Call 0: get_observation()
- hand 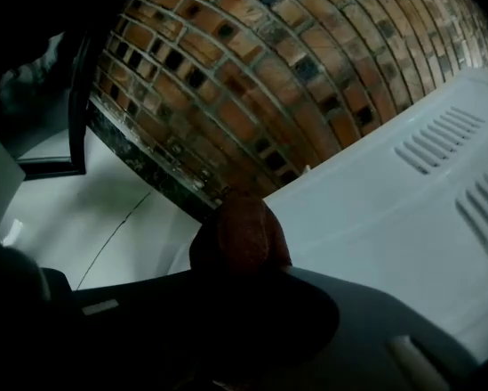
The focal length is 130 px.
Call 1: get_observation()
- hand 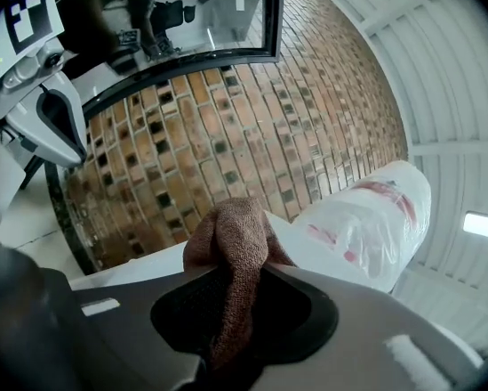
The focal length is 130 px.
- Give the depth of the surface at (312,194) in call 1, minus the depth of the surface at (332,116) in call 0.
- 28.3 cm
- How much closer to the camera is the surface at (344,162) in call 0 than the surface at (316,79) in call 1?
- 33.3 cm
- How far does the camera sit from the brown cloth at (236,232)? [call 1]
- ~10.3 cm
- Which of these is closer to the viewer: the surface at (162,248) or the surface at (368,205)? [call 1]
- The surface at (368,205)
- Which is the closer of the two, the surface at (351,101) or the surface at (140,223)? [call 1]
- The surface at (140,223)
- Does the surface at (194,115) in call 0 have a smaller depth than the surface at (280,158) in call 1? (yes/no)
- Yes
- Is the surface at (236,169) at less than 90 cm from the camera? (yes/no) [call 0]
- Yes
